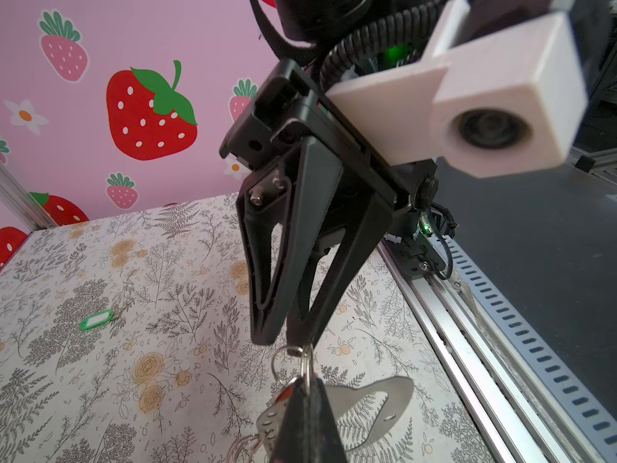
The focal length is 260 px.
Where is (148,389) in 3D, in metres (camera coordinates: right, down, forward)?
(-0.202, 0.186, 0.320)

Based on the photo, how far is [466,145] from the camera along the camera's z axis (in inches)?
3.60

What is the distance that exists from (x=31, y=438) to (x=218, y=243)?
1.083 ft

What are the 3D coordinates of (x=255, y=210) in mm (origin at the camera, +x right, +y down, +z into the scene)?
(-29, -11, 143)

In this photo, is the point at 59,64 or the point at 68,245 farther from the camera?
the point at 68,245

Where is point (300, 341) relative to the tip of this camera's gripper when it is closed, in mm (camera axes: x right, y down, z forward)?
(-3, -6, 30)

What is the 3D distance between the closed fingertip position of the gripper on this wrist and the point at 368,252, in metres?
0.068

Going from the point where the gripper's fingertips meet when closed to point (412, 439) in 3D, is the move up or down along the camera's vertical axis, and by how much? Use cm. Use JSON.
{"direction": "down", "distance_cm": 14.8}

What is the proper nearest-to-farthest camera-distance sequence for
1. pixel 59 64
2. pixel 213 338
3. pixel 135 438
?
pixel 135 438, pixel 213 338, pixel 59 64

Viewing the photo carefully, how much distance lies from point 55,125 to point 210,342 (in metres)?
0.547

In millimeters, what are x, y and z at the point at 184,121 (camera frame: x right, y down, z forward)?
(-273, -224, 580)

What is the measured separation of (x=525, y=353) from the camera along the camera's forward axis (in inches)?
12.26

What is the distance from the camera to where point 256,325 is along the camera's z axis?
4.49 inches

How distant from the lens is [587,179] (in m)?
0.546

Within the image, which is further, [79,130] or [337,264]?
[79,130]

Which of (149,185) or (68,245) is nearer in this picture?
(68,245)

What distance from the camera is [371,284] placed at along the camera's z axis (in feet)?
1.336

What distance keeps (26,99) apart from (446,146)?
74.7 centimetres

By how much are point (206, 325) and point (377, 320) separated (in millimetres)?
250

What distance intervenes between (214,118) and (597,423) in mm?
738

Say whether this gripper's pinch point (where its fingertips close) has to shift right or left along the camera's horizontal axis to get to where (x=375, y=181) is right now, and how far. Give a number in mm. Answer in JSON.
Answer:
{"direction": "right", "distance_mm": 35}

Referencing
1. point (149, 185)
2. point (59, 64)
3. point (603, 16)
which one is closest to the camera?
point (603, 16)

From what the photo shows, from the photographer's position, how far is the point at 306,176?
10.8cm

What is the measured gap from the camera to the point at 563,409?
267mm

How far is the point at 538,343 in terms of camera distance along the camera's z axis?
0.319 metres

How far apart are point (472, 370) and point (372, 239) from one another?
28.3 cm

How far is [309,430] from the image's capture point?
0.067m
